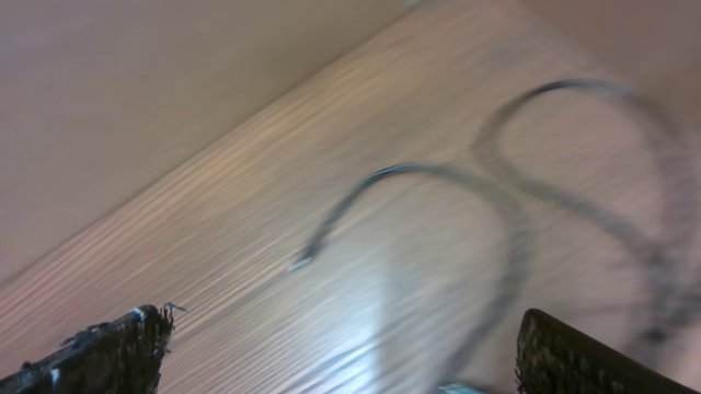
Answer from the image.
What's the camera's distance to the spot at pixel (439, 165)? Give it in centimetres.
32.0
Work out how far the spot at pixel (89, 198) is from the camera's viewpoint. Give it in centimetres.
35.4
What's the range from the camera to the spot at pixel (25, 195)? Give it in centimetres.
31.6
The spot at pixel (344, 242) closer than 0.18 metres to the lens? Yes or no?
no
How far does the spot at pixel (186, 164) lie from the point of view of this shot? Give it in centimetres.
38.1
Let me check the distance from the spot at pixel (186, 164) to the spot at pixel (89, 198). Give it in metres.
0.098
